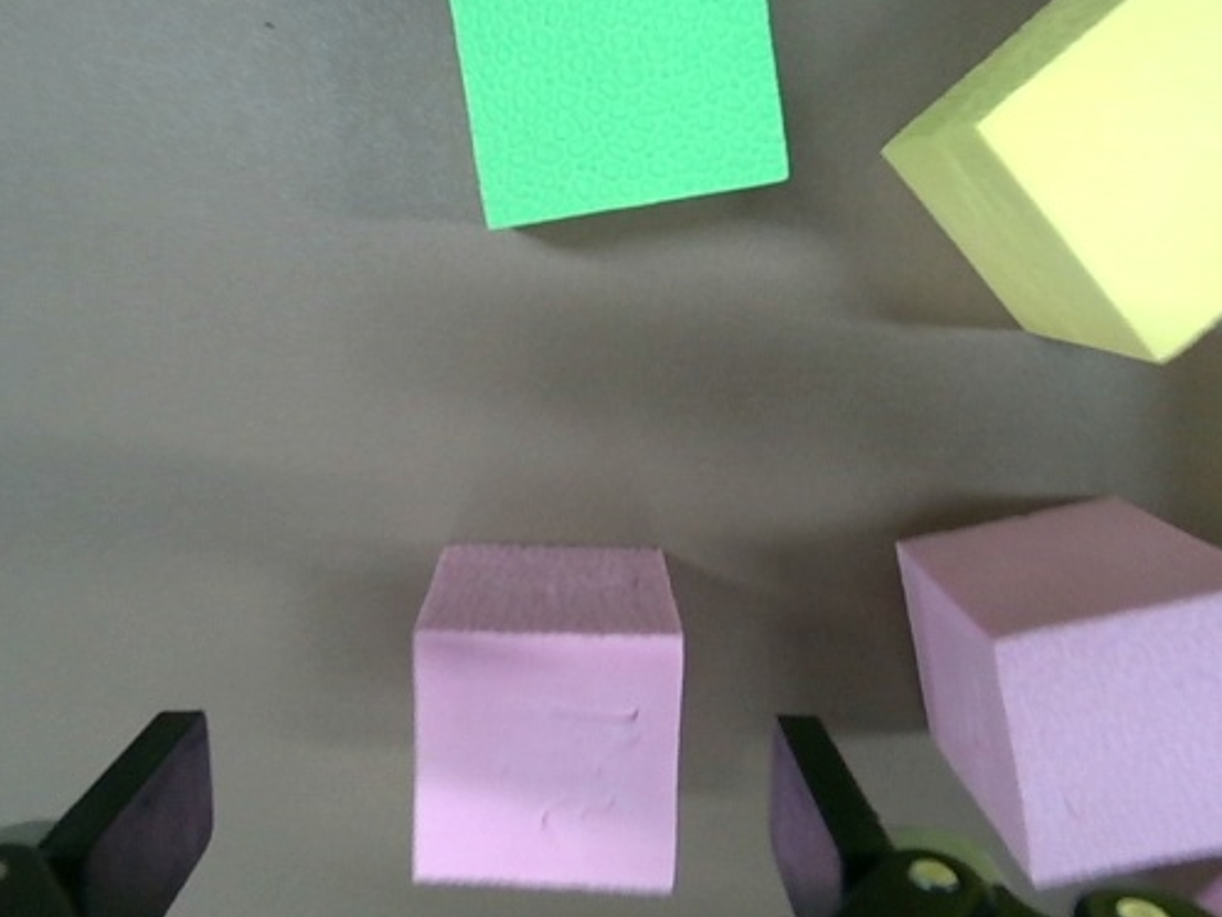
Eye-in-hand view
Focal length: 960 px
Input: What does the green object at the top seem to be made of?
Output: Textured foam
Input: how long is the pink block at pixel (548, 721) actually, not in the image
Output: 8.2 cm.
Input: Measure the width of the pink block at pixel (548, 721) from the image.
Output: 5.8 cm.
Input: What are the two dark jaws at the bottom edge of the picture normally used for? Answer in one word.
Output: Gripping
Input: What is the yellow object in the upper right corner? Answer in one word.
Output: Block
